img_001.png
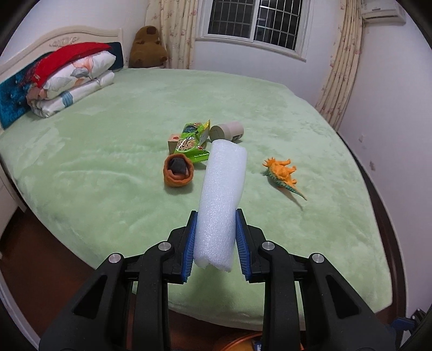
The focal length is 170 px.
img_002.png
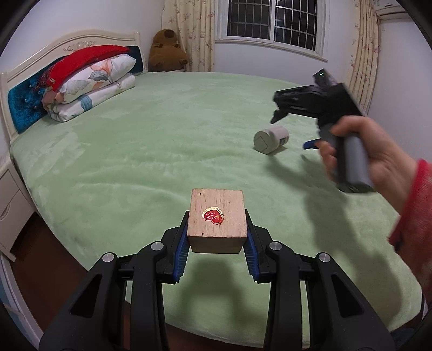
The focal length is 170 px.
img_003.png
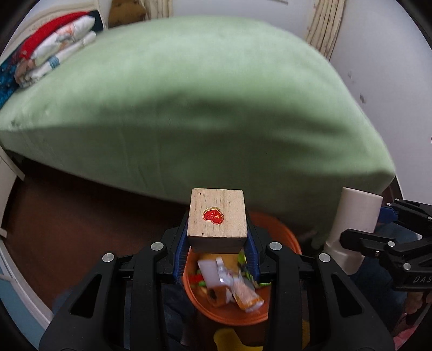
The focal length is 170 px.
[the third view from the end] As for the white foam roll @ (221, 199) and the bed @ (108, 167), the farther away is the bed.
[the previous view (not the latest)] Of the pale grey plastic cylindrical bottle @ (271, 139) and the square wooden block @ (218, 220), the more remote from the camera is the pale grey plastic cylindrical bottle.
